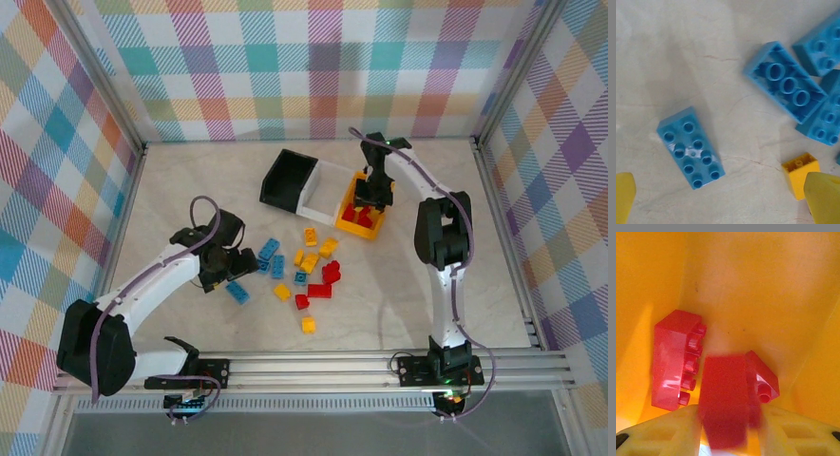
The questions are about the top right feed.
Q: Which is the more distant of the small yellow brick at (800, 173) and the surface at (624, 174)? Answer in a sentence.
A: My answer is the small yellow brick at (800, 173).
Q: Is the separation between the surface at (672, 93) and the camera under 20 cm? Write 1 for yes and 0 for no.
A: 1
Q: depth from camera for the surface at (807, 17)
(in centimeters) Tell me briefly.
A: Maybe 15.4 cm.
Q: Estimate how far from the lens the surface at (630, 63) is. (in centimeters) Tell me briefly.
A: 13.5 cm from the camera.
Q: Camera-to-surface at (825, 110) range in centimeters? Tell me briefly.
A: Around 16.1 cm.
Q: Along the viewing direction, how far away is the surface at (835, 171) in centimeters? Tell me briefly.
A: 21.1 cm.
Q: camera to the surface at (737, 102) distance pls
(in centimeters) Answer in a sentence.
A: The surface at (737, 102) sits about 16.2 cm away.
